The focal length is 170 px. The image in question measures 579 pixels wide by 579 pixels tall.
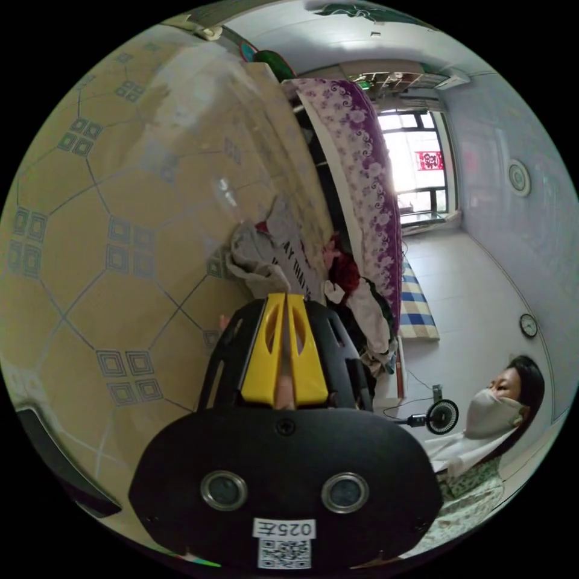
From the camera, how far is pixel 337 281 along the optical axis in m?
1.102

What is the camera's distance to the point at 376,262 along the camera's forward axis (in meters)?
1.182

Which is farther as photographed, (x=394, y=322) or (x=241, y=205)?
(x=394, y=322)

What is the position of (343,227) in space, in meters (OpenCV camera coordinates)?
(0.360, -0.476, 1.128)

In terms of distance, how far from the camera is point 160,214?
0.198 meters

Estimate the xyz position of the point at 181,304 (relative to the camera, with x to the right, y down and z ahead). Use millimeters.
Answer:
(-169, 15, 227)

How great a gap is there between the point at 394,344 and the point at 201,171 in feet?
5.089

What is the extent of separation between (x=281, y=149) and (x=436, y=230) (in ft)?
13.133

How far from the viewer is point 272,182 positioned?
1.832 ft

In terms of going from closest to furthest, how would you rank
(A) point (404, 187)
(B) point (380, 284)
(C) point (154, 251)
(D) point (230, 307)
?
(C) point (154, 251) < (D) point (230, 307) < (B) point (380, 284) < (A) point (404, 187)

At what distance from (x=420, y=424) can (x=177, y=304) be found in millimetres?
1471

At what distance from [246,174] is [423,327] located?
2.203 meters

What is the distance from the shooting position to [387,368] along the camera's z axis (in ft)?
3.851

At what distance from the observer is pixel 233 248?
1.103 ft

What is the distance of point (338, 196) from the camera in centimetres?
94.2

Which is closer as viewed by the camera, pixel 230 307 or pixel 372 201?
pixel 230 307

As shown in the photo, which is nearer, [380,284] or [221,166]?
[221,166]

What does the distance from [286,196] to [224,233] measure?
442 mm

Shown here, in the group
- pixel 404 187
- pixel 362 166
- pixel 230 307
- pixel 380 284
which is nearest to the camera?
pixel 230 307

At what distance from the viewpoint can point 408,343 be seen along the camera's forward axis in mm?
1662

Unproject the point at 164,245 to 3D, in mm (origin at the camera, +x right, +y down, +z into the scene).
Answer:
(-193, -74, 205)

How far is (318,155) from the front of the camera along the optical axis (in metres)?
0.840

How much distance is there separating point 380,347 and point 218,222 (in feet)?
3.816
